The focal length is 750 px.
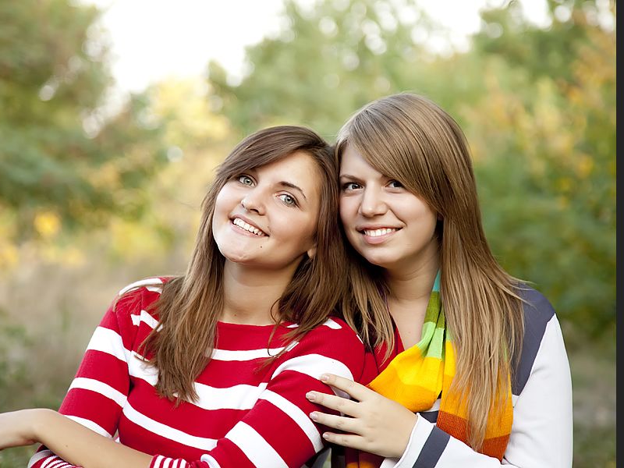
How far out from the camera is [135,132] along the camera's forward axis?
469 inches

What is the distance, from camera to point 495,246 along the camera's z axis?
7.98m

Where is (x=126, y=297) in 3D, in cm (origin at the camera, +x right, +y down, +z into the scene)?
(-63, 22, 255)

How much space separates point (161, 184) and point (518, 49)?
30.4ft

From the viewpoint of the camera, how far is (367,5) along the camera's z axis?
84.0 feet

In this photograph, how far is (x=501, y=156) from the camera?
811 cm

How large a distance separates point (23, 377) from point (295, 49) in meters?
18.4

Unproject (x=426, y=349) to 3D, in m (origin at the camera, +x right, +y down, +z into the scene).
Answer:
(0.38, 0.38, 2.49)

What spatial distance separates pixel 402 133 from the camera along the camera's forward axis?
2.50m

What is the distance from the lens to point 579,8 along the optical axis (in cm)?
750

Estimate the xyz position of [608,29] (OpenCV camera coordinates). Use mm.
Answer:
(2780, -1923, 7064)

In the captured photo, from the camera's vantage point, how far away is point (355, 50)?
25269 mm

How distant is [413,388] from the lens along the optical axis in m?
2.39

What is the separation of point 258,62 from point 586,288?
55.4ft

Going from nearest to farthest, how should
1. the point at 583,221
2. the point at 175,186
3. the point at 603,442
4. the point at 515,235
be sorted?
the point at 603,442 < the point at 583,221 < the point at 515,235 < the point at 175,186

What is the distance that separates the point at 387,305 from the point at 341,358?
1.52ft

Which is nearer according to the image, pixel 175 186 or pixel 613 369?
pixel 613 369

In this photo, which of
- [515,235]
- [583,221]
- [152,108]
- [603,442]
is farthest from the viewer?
[152,108]

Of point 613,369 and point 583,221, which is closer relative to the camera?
point 583,221

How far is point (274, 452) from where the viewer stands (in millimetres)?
2101

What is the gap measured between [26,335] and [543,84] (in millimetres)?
6644

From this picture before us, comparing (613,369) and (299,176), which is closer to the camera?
(299,176)

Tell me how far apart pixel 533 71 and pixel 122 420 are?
9355 mm
